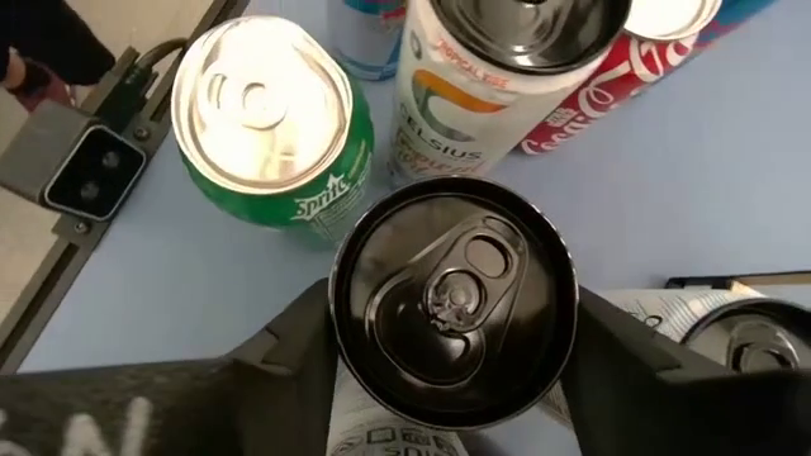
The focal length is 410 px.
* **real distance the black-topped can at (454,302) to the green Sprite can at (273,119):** 7.4 cm
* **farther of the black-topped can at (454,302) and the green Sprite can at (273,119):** the green Sprite can
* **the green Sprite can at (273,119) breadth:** 6.2 cm
